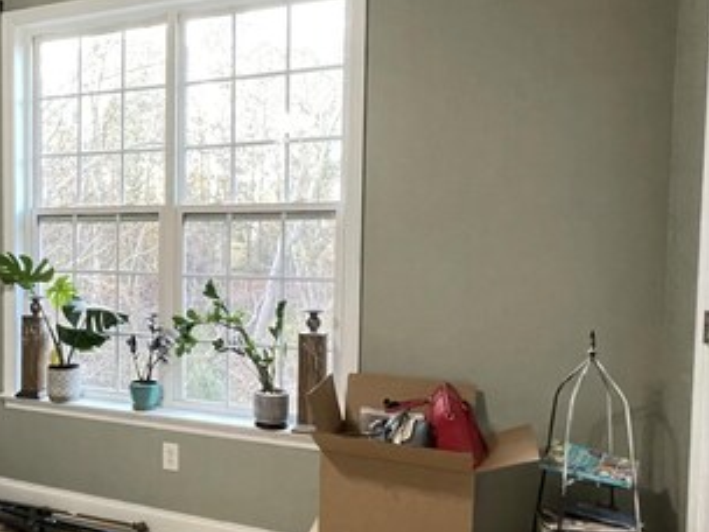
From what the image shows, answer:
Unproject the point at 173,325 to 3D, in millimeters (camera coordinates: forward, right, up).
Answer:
(2673, -799, -260)

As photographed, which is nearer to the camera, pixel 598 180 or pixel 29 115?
pixel 598 180

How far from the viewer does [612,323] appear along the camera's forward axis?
2.36 m

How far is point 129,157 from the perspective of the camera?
280 cm

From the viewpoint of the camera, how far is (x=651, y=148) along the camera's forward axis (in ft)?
7.67

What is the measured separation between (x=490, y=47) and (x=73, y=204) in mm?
1893

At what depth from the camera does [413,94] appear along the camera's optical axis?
97.0 inches

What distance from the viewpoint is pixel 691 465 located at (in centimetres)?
203

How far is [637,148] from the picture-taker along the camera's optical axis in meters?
2.34

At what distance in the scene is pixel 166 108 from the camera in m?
2.71

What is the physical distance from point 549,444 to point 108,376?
73.3 inches

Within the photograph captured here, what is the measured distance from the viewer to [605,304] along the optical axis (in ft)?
7.76

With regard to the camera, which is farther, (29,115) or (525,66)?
(29,115)

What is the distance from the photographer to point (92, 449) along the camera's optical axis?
8.92 ft

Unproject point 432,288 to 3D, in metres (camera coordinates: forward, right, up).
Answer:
(2.46, 0.25, -0.08)

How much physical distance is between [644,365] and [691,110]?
2.60 ft

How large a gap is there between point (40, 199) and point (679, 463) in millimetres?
2722

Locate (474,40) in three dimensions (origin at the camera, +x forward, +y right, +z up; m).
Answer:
(2.43, 0.38, 0.78)

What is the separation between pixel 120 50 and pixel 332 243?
1.35 metres

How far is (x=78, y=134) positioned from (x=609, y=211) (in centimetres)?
222
